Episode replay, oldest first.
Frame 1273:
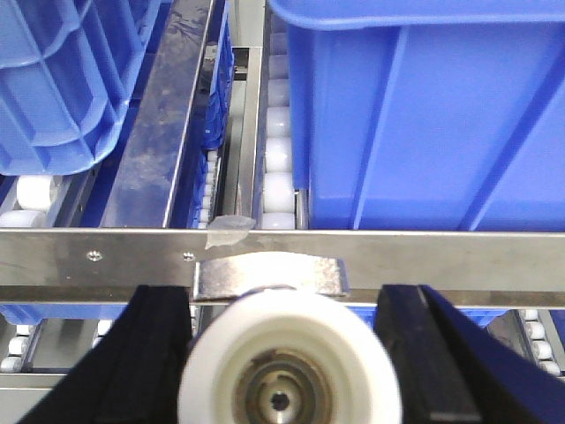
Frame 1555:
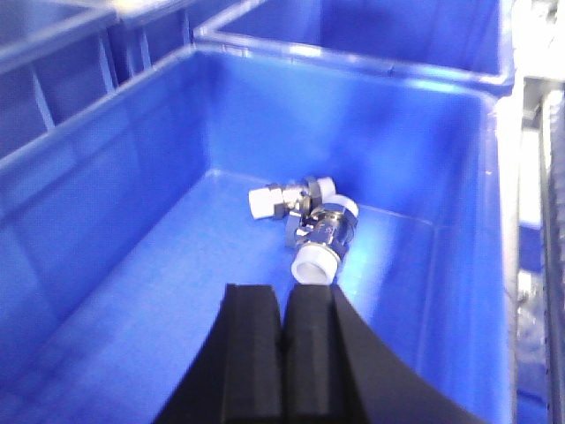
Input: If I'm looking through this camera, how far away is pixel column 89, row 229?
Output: 36.3cm
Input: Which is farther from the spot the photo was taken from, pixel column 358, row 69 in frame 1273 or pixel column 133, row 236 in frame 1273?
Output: Pixel column 133, row 236 in frame 1273
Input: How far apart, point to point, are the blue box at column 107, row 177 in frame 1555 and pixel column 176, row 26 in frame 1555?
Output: 25.5cm
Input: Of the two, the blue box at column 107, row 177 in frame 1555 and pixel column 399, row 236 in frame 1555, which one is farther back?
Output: Pixel column 399, row 236 in frame 1555
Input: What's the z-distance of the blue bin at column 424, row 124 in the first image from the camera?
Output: 20.8cm
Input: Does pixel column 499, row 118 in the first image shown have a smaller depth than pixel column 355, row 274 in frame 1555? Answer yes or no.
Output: Yes
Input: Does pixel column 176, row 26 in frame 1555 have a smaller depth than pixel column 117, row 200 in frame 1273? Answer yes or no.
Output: No
